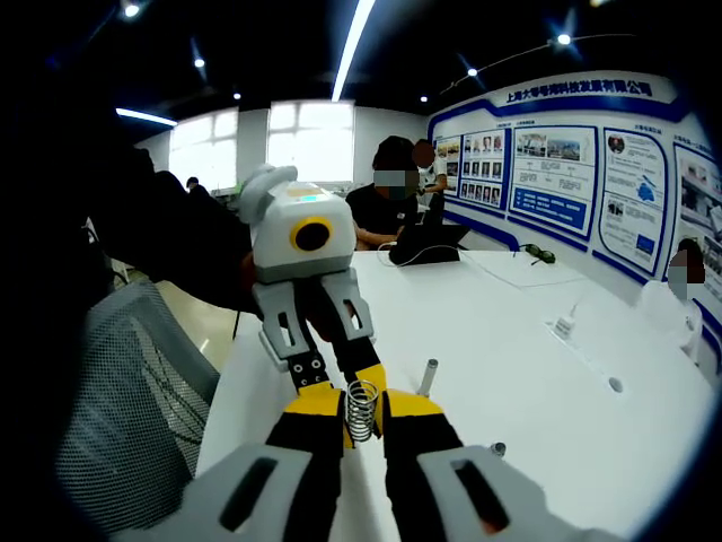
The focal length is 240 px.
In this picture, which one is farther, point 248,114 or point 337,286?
point 248,114

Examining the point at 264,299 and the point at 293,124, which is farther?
the point at 293,124

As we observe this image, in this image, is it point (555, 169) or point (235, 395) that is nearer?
point (235, 395)

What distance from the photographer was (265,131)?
357.9cm

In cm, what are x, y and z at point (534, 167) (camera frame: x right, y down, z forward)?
(181.5, -119.8, 186.2)

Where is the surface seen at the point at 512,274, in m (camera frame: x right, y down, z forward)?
(0.450, -0.014, 0.625)

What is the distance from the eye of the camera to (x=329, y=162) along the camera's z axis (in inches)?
159.52

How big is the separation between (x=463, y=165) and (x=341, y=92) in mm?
2440

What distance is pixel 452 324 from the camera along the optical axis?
0.391 metres

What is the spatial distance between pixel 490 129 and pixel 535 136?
0.846 metres

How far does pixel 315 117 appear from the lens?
3662 mm

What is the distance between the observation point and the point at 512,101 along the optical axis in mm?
1831

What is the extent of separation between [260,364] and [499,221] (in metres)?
3.082

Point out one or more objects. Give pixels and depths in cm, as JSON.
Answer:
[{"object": "spring", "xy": [361, 409], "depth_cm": 11.1}]

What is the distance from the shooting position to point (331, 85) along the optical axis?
3.282 meters

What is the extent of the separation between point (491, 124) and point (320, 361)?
11.469ft

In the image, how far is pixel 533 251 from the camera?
2.708ft

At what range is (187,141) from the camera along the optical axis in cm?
320.1
